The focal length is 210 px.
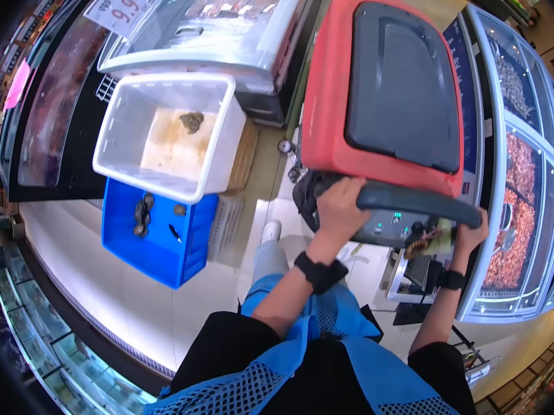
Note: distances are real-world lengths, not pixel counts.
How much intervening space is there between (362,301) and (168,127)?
5.290 feet

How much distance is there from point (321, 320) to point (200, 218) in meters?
0.630

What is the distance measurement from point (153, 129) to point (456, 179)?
132.0 cm

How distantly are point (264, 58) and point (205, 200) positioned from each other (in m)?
0.612

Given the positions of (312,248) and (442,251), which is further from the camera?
(442,251)

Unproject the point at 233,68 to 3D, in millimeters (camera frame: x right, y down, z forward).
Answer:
(-155, -461, 589)

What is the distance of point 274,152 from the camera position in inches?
47.20

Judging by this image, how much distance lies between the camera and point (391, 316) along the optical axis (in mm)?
1263

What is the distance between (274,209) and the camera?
1249 millimetres

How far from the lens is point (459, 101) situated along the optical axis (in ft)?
1.194

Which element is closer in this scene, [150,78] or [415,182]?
[415,182]

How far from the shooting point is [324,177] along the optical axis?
17.65 inches

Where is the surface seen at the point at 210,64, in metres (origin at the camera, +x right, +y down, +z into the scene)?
(-0.239, -0.488, 0.588)

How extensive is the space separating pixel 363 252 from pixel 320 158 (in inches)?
38.21

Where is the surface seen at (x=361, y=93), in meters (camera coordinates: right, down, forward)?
(0.175, -0.239, 0.374)

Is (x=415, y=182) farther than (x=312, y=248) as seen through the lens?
Yes

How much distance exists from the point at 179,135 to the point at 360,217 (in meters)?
1.029

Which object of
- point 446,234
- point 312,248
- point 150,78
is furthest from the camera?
point 150,78

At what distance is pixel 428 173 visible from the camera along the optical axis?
1.250ft

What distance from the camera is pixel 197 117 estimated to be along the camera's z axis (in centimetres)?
94.2

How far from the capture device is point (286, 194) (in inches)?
48.05

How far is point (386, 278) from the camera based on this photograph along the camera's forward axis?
4.048 feet

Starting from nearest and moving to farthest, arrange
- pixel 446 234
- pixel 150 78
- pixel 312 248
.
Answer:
pixel 312 248 → pixel 446 234 → pixel 150 78
